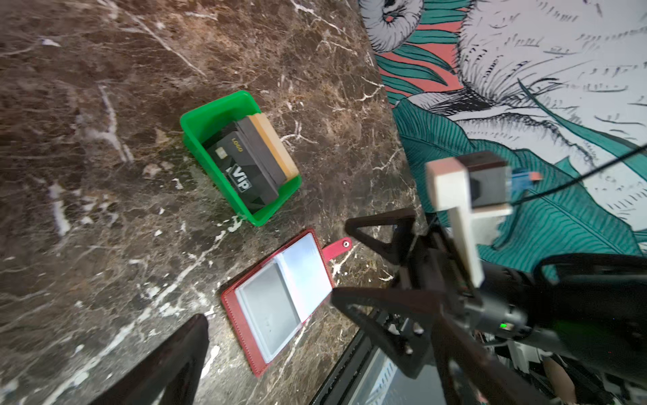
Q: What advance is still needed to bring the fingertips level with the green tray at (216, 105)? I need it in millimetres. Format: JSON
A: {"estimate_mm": 203}
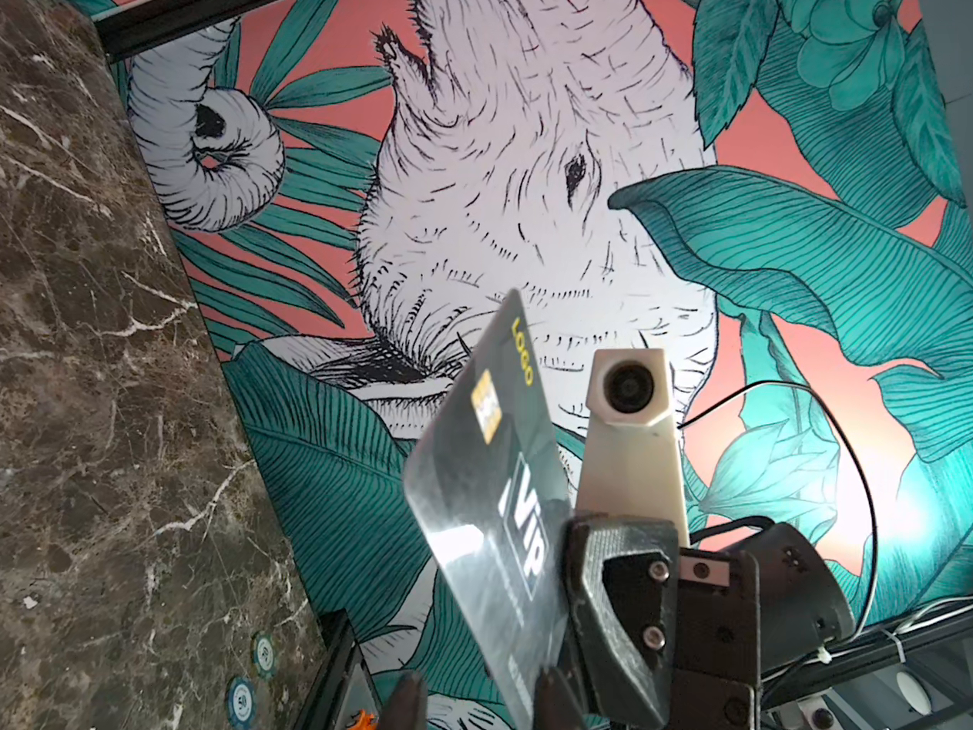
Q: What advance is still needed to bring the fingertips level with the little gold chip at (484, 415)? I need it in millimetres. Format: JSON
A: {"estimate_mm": 23}
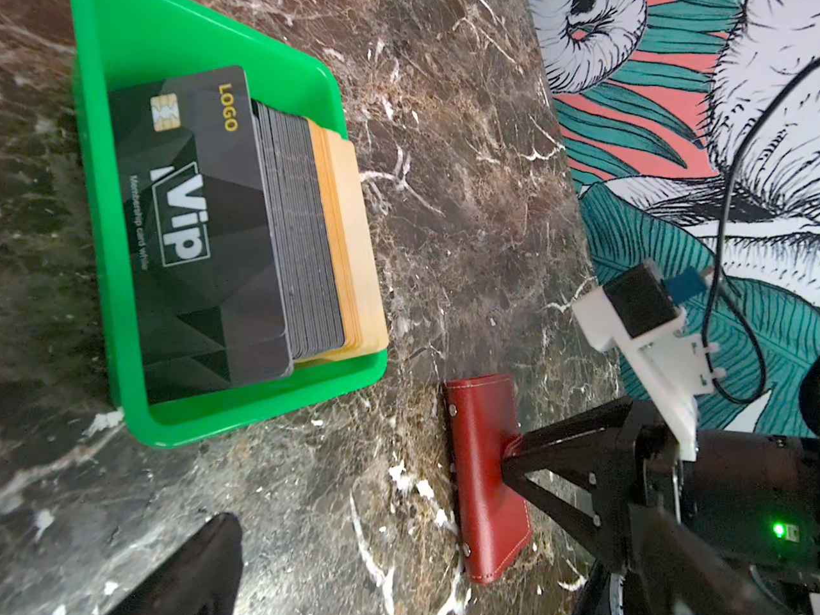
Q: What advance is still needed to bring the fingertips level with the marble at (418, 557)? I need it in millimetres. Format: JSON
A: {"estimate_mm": 83}
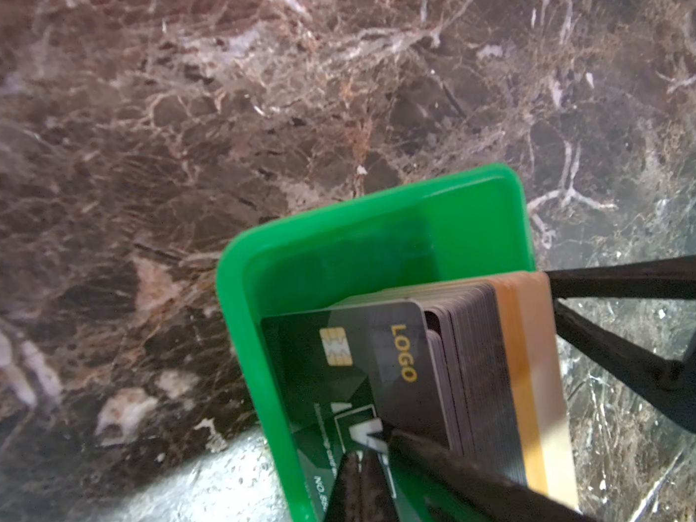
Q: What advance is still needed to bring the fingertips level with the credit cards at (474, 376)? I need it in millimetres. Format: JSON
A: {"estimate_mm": 10}
